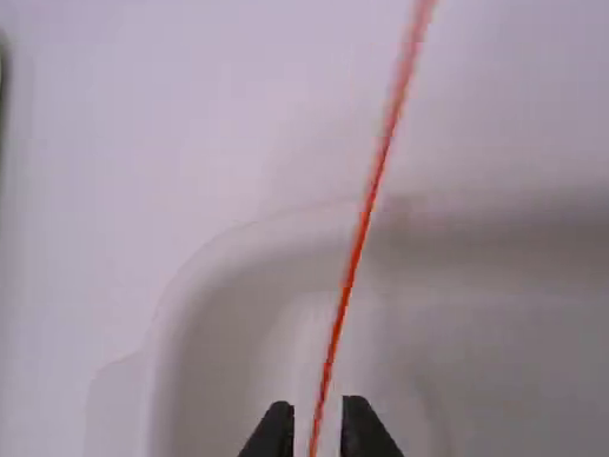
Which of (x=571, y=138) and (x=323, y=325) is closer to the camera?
(x=571, y=138)

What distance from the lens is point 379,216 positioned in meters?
0.114

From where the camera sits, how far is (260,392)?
15.8 cm

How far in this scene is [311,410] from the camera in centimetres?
15.2

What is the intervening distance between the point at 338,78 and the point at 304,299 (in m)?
0.081

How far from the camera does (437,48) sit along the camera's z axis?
0.154 m

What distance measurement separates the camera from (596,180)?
0.127 metres

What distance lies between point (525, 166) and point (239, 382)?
4.50 inches

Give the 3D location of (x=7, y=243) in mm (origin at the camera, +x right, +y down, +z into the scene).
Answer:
(-156, 8, 245)

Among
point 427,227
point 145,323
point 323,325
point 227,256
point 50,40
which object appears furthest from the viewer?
point 50,40

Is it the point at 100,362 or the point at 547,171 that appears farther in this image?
the point at 100,362

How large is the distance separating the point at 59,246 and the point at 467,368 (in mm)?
194

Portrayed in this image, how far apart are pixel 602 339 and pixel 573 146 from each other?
5.5cm

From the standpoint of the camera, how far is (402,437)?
138 mm

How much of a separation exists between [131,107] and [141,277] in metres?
0.079

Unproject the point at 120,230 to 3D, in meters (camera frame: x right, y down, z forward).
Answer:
(-0.082, 0.001, 0.209)

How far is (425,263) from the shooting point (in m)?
0.130

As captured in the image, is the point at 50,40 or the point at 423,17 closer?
the point at 423,17

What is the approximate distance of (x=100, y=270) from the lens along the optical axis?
0.211 metres

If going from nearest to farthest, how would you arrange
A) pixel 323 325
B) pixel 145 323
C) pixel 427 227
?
1. pixel 427 227
2. pixel 323 325
3. pixel 145 323

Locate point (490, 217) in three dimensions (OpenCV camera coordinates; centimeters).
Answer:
(4.2, -0.2, 10.3)

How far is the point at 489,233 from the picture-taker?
108 mm

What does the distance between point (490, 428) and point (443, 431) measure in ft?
0.045
